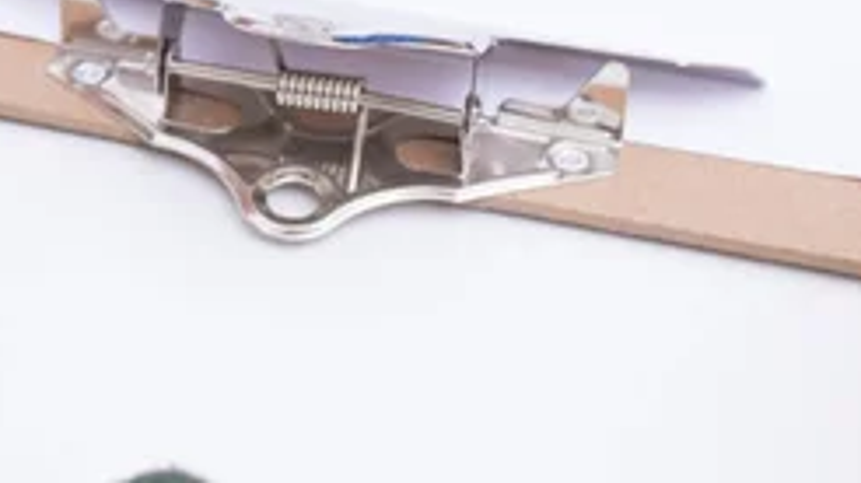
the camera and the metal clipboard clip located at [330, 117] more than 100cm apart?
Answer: No
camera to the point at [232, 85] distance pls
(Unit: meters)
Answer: Seen from the camera, the point at [232, 85] lies at a depth of 0.675m.
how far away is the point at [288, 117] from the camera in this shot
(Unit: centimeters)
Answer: In camera coordinates, the point at [288, 117] has a depth of 67.3cm.
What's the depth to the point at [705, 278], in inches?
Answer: Looking through the camera, the point at [705, 278] is about 25.5in away.
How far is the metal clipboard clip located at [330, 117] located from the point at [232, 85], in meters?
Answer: The metal clipboard clip located at [330, 117] and the point at [232, 85] are 0.019m apart.
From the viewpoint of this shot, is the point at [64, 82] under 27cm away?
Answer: No
